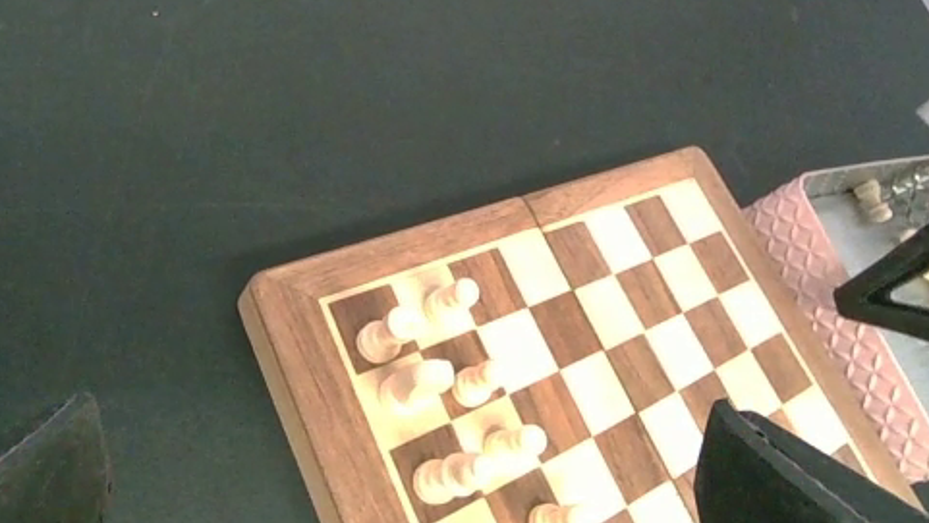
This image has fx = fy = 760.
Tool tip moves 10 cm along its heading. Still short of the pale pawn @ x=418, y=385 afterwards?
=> yes
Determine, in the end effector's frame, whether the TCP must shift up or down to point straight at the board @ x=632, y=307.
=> down
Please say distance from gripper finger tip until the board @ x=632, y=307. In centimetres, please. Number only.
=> 29.2
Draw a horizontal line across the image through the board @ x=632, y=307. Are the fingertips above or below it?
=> below
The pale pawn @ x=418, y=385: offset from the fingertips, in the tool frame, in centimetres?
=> 0.4 to the right, 11.5 down, 14.9 forward
